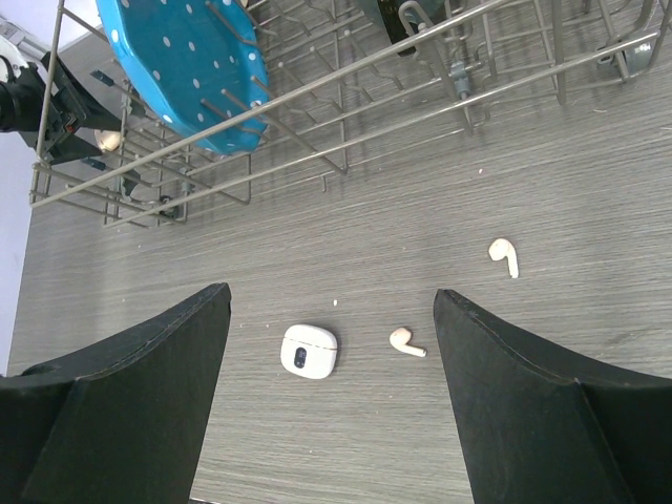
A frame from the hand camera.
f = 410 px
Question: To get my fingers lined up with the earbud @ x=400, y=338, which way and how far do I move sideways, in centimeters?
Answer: Around 5.4 cm to the right.

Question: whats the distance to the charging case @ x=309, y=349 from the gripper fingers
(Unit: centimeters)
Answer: About 22.4 cm straight-line.

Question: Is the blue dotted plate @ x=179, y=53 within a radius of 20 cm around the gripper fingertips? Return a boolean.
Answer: false

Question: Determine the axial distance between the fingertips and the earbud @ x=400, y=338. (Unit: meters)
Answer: About 0.080 m, forward only.

